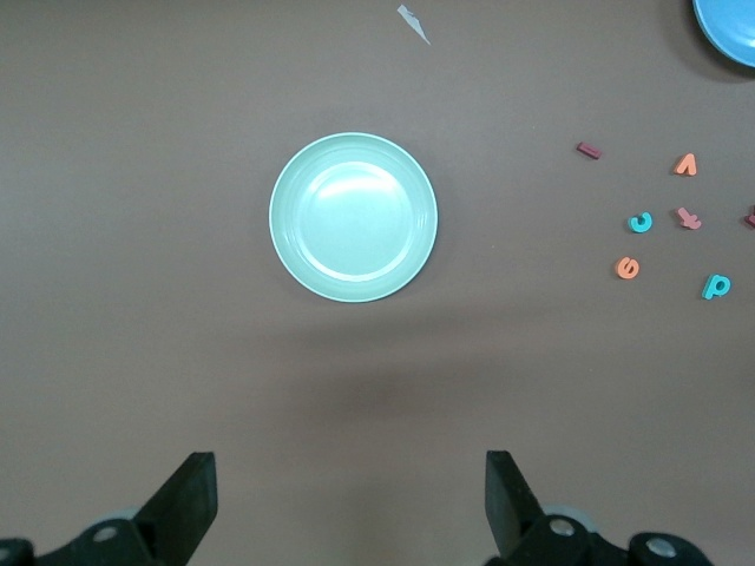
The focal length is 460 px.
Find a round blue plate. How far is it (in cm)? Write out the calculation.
Location: (352, 203)
Edge pixels: (269, 217), (437, 217)
Span in the image = 437 - 269 = 168 px
Physical span: about 19.7 cm
Distance = focal length * physical span / span in the image = 460 * 19.7 / 168 = 53.9 cm
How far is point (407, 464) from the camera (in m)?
0.604
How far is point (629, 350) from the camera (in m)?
0.576
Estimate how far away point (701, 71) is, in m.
0.525
